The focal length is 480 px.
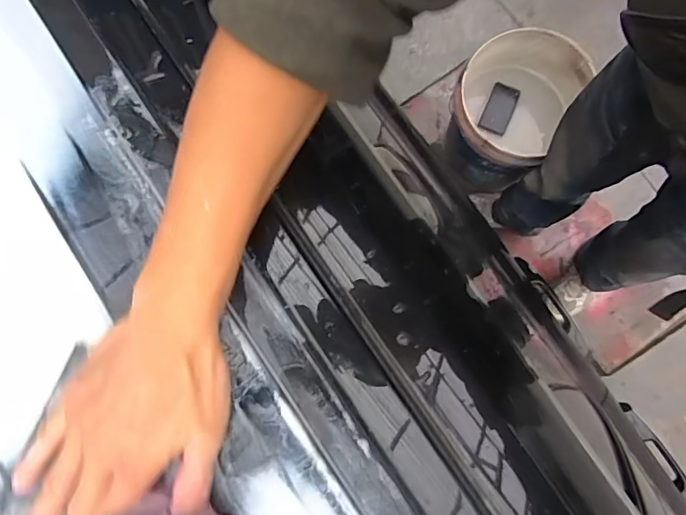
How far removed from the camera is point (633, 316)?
51.32 inches

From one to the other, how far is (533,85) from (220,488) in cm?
115.2

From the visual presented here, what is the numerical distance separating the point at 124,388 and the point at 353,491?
16.0 cm

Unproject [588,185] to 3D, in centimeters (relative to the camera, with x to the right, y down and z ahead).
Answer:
(48.2, -14.2, 93.2)

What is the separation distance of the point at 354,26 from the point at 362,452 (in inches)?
10.40

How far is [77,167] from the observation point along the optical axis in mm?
346

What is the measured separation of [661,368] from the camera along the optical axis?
1.934m

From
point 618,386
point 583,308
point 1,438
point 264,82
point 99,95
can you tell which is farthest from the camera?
point 618,386

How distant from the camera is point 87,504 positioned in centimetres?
28.1

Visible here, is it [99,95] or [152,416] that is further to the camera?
[99,95]

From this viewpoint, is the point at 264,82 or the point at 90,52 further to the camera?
the point at 90,52

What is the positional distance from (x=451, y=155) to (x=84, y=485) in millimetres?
1120

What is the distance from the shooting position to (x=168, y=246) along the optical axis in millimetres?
271

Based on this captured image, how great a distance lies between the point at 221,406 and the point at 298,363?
62 mm

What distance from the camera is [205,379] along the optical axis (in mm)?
284

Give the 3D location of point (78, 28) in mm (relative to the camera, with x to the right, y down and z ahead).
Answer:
(-213, -184, 382)

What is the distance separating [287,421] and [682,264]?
2.239 ft

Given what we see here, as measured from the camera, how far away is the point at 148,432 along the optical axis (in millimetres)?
275

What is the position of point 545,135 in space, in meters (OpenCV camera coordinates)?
(0.497, -0.299, 1.169)

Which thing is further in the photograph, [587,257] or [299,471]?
[587,257]

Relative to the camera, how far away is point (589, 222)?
132.2cm

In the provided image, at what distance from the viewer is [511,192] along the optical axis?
1.209 meters

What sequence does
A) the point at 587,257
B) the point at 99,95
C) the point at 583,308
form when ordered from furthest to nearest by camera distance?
the point at 583,308 → the point at 587,257 → the point at 99,95
